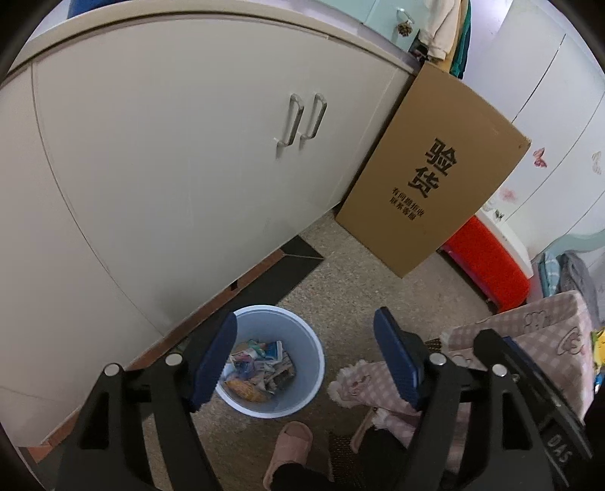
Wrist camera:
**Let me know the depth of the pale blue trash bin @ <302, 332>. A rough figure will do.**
approx. 509 millimeters

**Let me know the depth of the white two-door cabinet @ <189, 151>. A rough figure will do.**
approx. 246 millimeters

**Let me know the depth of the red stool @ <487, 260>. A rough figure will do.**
approx. 1011 millimeters

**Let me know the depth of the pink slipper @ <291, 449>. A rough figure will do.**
approx. 475 millimeters

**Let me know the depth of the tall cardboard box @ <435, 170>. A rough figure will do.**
approx. 687 millimeters

